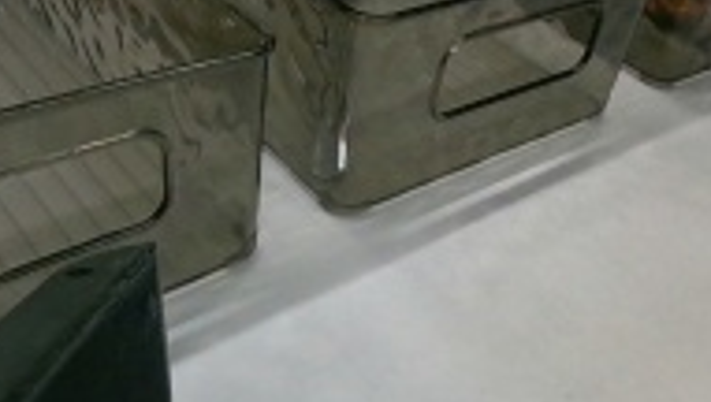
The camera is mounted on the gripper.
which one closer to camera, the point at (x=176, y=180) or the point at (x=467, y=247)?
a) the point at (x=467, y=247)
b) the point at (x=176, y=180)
b)

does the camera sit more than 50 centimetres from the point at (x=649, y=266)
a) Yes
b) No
b)

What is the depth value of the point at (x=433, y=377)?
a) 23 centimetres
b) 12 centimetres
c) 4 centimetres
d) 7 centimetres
a)

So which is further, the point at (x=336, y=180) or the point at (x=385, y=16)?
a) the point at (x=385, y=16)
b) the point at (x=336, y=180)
b)

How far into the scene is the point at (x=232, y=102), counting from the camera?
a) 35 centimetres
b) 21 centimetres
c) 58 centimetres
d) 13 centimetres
b)

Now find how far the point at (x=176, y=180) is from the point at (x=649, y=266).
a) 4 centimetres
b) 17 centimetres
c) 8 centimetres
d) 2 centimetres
b)

